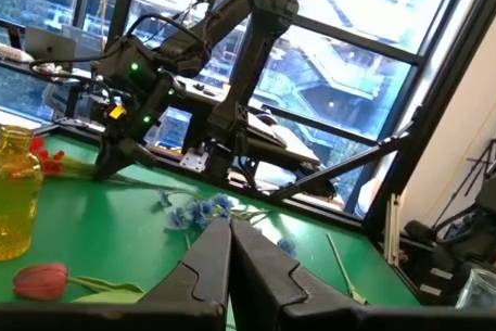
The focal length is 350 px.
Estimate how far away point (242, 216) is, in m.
0.670
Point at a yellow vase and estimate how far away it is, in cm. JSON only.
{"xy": [7, 167], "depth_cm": 32.6}
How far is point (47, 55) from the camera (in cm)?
240.6
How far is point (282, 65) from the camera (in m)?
3.442
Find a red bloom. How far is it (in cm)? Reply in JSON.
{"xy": [40, 278], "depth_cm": 31.9}
